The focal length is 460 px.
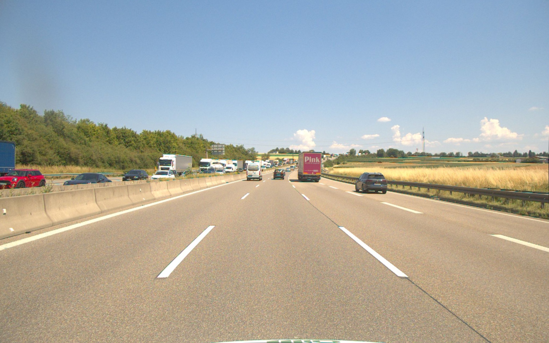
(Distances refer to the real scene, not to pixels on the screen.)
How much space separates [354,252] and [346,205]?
463 inches

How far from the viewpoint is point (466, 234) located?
37.5ft

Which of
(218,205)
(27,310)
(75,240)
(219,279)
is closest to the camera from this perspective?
(27,310)

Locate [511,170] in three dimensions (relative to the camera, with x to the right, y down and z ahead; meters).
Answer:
(15.40, 0.09, 30.64)

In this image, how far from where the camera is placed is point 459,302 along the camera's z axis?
17.9 ft

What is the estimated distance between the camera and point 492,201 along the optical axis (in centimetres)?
2134

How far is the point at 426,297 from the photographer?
5756 millimetres

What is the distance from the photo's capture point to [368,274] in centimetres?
688

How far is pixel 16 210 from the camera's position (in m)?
10.6

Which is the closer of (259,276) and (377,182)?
(259,276)

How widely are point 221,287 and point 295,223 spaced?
295 inches

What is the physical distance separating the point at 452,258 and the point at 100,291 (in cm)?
591

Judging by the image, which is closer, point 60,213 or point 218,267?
point 218,267

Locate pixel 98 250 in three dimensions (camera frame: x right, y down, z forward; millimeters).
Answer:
(-3348, 1451, 8580)

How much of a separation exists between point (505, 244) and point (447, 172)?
99.6 feet

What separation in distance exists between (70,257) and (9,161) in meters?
44.3

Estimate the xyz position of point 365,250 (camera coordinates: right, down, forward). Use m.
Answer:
(1.68, 1.51, 8.98)

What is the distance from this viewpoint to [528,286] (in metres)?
6.25

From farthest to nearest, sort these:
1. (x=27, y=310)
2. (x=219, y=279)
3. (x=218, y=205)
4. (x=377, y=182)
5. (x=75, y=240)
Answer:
1. (x=377, y=182)
2. (x=218, y=205)
3. (x=75, y=240)
4. (x=219, y=279)
5. (x=27, y=310)

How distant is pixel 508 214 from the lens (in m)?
17.4

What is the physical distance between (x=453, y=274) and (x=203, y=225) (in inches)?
291

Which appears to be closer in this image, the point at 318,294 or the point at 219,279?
the point at 318,294

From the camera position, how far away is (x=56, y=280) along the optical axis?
6.30 metres
